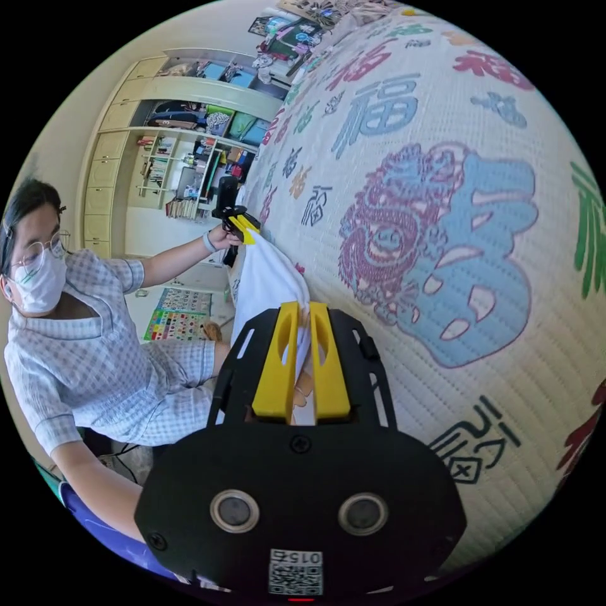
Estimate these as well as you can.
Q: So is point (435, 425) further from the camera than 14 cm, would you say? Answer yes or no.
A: No
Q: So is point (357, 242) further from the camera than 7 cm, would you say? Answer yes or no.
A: Yes
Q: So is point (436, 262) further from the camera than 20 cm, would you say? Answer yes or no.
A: No
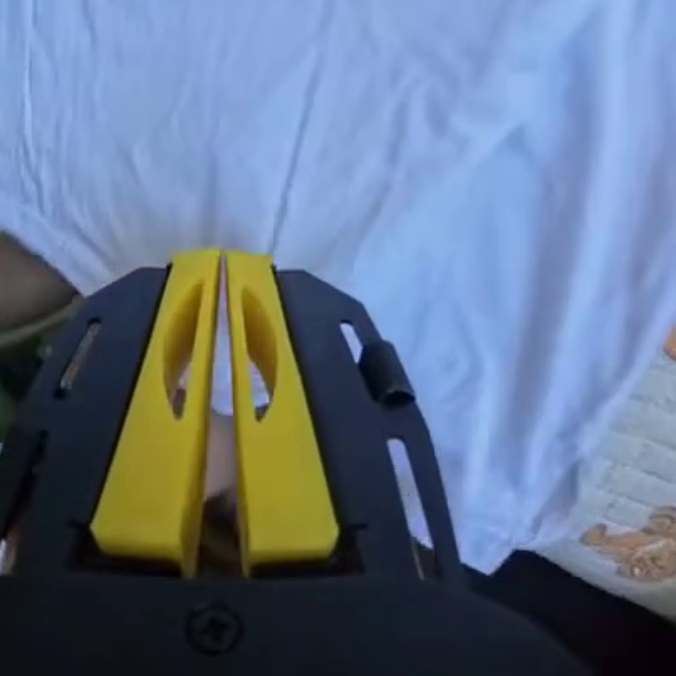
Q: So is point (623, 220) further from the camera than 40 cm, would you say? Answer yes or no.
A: No
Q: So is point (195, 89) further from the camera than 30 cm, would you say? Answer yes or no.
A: No
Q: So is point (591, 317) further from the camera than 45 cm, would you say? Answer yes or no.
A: No
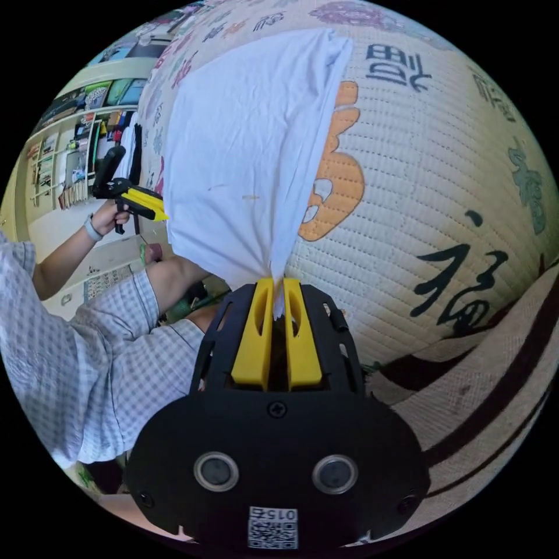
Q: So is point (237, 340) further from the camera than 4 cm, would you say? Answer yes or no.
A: Yes
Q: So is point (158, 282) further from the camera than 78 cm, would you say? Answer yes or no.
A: No
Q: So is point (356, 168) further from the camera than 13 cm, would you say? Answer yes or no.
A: No
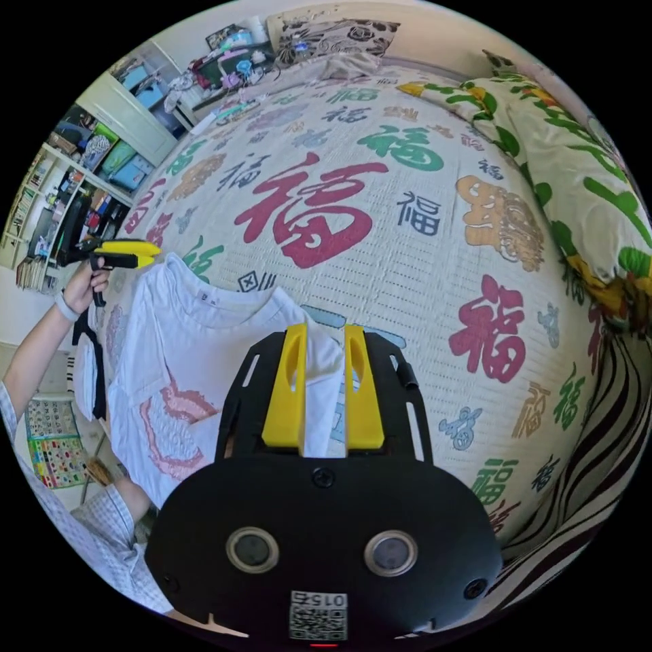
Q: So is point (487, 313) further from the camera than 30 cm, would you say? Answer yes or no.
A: No
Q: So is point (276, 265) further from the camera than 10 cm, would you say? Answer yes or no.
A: Yes
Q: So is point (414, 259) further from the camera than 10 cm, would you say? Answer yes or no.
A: Yes
